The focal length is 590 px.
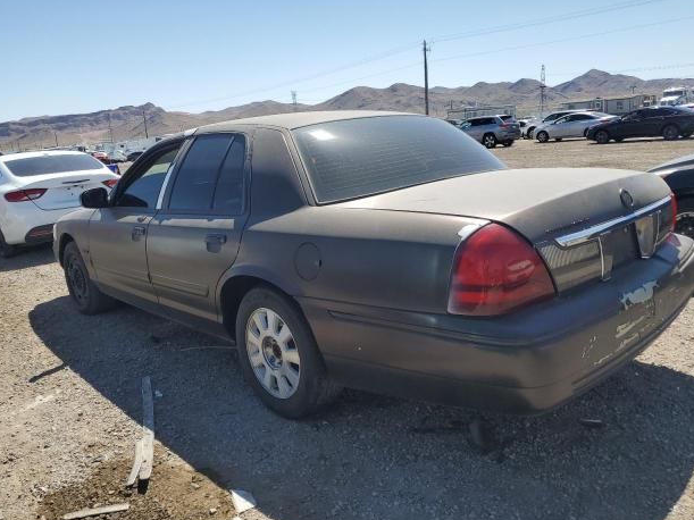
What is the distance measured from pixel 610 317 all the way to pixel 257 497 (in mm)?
1780

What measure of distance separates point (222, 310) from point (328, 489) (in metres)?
1.34

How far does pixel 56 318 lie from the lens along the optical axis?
5.80 metres

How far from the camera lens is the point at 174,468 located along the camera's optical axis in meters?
3.04

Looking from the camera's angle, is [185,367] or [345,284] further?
[185,367]

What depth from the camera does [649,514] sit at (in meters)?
2.36

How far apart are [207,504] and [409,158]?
7.01ft

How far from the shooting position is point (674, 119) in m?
23.5

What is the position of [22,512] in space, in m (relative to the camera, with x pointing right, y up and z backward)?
(-1.54, -1.20, -2.82)

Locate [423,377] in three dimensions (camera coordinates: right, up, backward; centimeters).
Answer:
(33, -51, -257)

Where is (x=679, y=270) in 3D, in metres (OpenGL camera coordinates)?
(1.74, -0.06, -3.08)

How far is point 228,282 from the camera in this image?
3.46 meters

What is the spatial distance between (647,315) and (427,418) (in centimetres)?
125

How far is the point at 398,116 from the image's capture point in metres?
3.98

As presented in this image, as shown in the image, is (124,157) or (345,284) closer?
(345,284)

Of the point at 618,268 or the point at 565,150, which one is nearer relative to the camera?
the point at 618,268

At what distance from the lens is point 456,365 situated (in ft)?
8.00

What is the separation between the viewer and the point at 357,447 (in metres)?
3.06

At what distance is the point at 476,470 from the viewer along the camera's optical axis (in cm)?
277

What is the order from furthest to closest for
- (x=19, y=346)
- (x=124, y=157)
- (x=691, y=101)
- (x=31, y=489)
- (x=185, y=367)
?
(x=691, y=101) > (x=124, y=157) > (x=19, y=346) > (x=185, y=367) > (x=31, y=489)

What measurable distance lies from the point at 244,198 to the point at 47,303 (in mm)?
4040

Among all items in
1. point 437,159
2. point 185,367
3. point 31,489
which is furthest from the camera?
point 185,367

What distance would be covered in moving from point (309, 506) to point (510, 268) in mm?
1375
